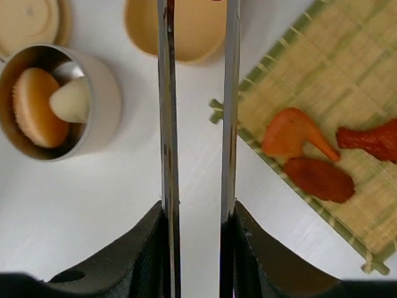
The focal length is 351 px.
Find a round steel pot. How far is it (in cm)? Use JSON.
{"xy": [97, 96], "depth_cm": 33.3}
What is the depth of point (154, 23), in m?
0.352
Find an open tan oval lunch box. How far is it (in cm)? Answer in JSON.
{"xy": [180, 24], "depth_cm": 35.0}
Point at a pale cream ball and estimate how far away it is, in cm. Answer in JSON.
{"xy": [72, 99], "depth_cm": 33.8}
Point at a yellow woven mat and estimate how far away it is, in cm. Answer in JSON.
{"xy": [386, 55], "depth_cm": 30.5}
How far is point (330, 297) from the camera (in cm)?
3.8
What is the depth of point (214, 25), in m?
0.338
